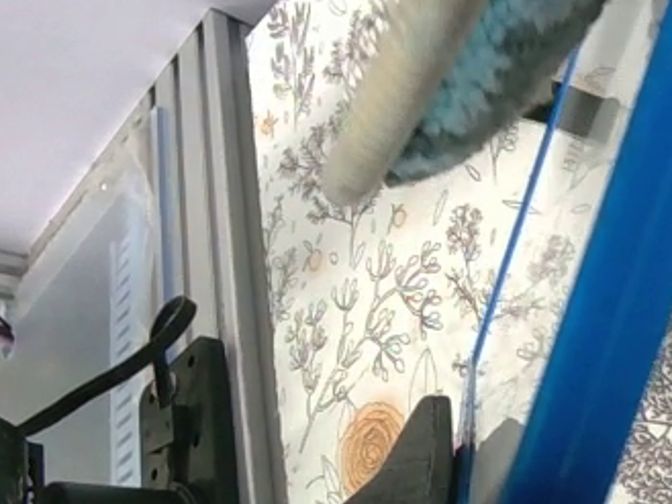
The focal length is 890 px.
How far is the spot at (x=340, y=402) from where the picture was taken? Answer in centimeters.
From where the picture was taken, the spot at (x=340, y=402) is about 33.9 cm away.
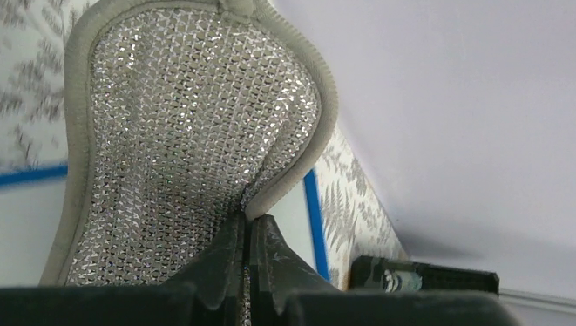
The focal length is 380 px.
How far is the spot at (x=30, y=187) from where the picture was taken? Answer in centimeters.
From where the picture was taken, the spot at (x=30, y=187) is about 20.0 cm away.
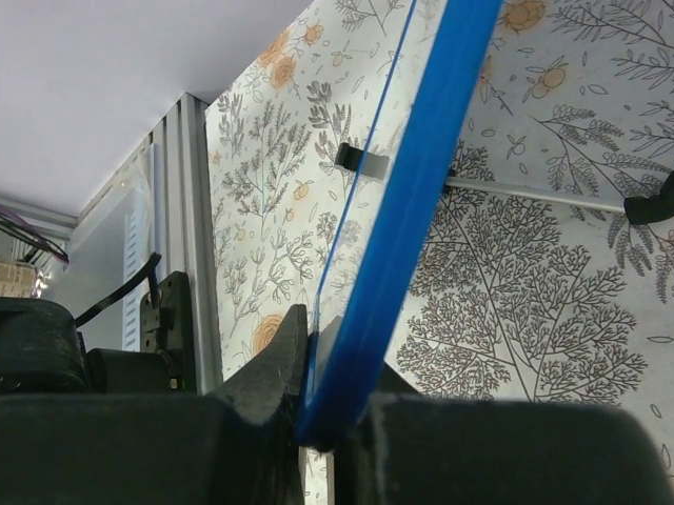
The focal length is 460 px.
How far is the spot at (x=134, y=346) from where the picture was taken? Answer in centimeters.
From where the picture was taken, the spot at (x=134, y=346) is about 42.3 cm away.
